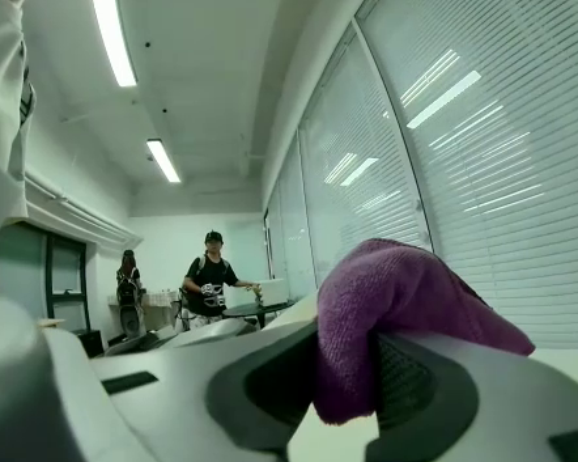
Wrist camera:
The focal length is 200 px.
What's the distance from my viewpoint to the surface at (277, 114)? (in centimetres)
About 280.3 centimetres
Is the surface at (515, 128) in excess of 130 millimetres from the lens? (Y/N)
Y
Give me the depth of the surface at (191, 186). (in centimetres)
About 469.9 centimetres
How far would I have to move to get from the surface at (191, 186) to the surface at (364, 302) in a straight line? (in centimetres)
About 531.9 centimetres
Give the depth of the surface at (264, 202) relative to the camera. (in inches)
About 173.4 inches
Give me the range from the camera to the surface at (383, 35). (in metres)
About 0.594 metres
